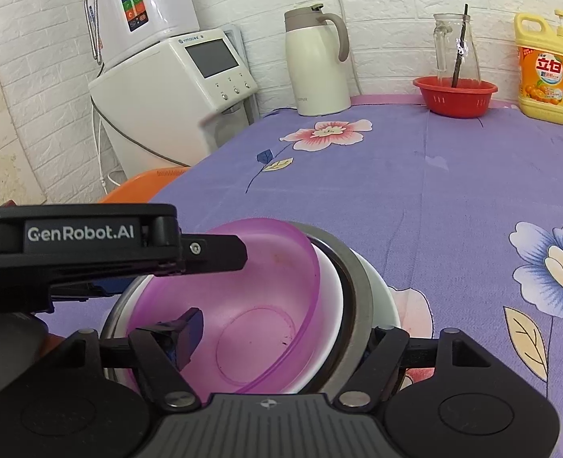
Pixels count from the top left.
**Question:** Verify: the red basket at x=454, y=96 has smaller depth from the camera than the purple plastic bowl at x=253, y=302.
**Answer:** Nope.

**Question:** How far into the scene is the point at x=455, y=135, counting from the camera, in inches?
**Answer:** Roughly 15.7 in.

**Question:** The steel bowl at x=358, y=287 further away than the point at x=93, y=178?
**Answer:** Nope.

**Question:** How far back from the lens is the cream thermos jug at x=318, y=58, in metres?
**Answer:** Roughly 0.555 m.

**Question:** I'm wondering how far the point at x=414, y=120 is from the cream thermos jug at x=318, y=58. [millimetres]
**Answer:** Roughly 239 mm.

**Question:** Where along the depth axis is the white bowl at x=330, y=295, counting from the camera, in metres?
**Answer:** Roughly 0.105 m.

